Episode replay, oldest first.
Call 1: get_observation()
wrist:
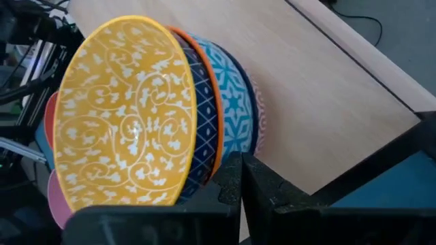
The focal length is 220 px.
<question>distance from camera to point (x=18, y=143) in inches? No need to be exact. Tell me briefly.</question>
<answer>The range from the camera to point (x=18, y=143) is 27 in.</answer>
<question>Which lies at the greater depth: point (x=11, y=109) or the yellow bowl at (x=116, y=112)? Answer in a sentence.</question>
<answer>Of point (x=11, y=109) and the yellow bowl at (x=116, y=112), the one with the larger depth is point (x=11, y=109).</answer>
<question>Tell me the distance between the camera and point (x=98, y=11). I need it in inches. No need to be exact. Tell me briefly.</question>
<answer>The depth of point (x=98, y=11) is 12 in.</answer>
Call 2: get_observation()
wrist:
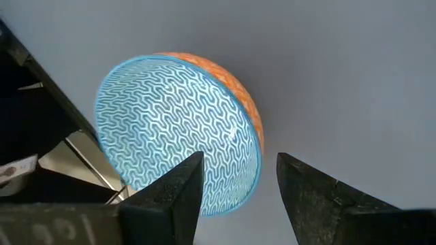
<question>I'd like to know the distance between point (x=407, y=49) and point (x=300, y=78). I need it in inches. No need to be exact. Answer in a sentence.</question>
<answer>In the real scene, point (x=407, y=49) and point (x=300, y=78) are separated by 3 in, point to point.</answer>
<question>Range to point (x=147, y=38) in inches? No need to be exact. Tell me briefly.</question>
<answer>From the lens, point (x=147, y=38) is about 8 in away.</answer>
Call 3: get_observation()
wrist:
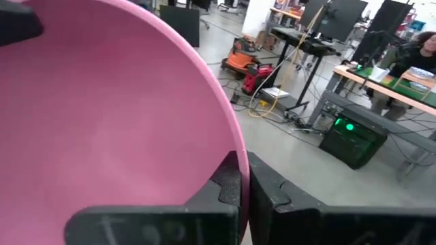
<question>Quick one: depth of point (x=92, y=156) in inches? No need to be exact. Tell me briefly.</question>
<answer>The depth of point (x=92, y=156) is 6 in.</answer>
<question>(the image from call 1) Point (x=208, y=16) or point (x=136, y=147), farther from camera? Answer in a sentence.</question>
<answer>In terms of distance to the camera, between point (x=208, y=16) and point (x=136, y=147) the larger belongs to point (x=208, y=16).</answer>
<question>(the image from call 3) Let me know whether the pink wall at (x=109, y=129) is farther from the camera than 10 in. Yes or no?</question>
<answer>no</answer>
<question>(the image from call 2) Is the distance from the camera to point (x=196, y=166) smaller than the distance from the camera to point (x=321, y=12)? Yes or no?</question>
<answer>yes</answer>
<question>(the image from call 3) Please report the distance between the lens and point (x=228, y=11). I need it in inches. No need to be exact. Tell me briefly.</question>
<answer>The range from the camera to point (x=228, y=11) is 233 in.</answer>
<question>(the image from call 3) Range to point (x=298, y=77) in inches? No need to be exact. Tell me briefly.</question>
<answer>The distance between the lens and point (x=298, y=77) is 144 in.</answer>
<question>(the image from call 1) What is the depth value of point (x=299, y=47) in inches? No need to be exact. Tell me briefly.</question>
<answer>Point (x=299, y=47) is at a depth of 7 in.</answer>
